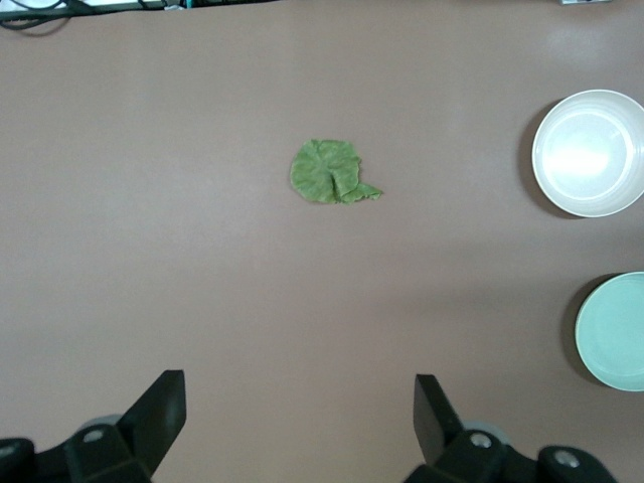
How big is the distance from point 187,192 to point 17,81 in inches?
13.03

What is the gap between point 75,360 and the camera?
0.666 m

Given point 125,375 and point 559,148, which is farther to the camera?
point 125,375

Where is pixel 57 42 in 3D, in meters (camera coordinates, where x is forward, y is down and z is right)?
(0.630, -0.331, -0.435)

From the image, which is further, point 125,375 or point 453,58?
point 125,375

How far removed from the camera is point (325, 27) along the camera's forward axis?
0.625m

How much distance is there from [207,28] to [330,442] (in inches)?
28.37

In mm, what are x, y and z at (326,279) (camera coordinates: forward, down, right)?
(653, 56, 2)

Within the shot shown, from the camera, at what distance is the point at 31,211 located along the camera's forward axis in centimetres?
64.9

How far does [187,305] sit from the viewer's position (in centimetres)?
65.7

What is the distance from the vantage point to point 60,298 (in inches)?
25.93

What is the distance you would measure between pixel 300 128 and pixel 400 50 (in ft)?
0.670

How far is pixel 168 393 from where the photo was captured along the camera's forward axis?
134 mm

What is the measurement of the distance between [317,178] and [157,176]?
0.265 metres

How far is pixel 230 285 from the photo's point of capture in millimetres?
654

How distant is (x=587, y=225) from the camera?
64.1 cm

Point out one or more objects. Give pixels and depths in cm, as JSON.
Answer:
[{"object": "beige plate", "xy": [589, 151], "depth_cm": 62.6}]
